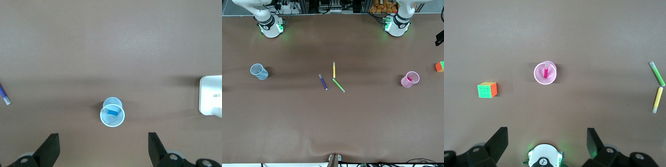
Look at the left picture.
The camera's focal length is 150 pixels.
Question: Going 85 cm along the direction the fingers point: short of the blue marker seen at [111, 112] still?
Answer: No.

